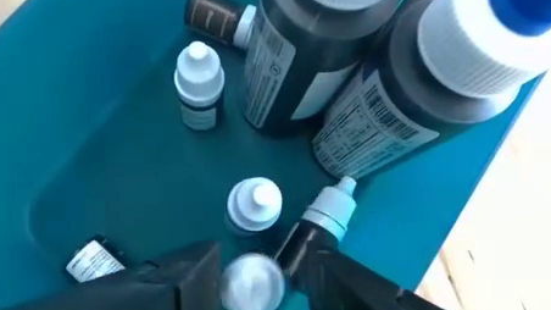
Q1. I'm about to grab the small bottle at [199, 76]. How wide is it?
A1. 0.7 inches

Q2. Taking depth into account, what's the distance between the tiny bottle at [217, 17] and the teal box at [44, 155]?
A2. 3.5 inches

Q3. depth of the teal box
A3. 5.9 inches

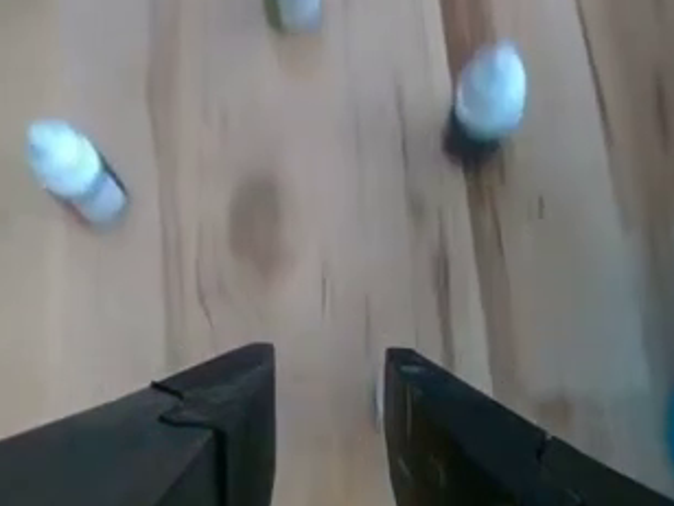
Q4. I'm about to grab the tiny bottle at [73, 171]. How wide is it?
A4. 0.7 inches

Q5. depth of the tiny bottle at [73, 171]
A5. 7.6 inches

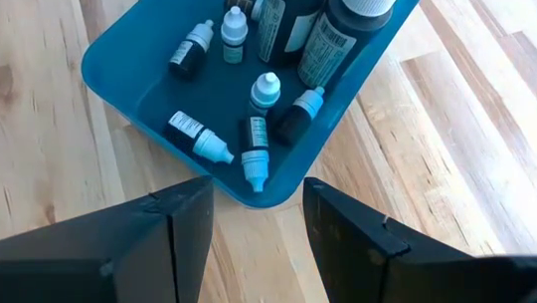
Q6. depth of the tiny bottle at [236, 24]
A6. 8.0 inches

